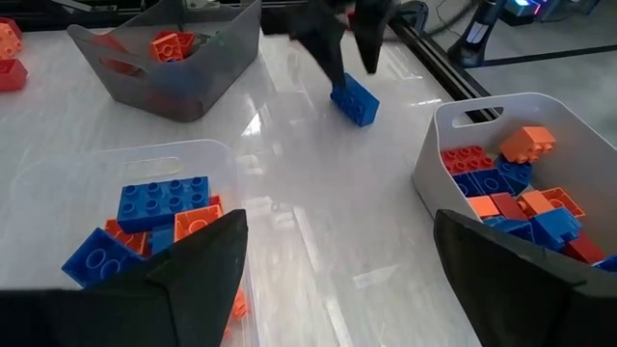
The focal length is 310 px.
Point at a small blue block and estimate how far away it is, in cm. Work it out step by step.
Pixel: (354, 100)
Endpoints: (345, 113), (366, 89)
Size in the image = √((366 - 345)² + (113 - 89)²) = 32 px
Real size ≈ 3.9 cm
Depth = focal length × real size / size in the image = 310 × 3.9 / 32 = 37.8 cm
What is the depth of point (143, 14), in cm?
40.1
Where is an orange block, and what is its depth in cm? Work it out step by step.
Pixel: (530, 143)
Endpoints: (518, 131), (537, 159)
Size in the image = √((537 - 518)² + (159 - 131)²) = 34 px
Real size ≈ 3.4 cm
Depth = focal length × real size / size in the image = 310 × 3.4 / 34 = 31.0 cm
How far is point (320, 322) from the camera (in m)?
0.234
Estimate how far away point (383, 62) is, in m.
0.474
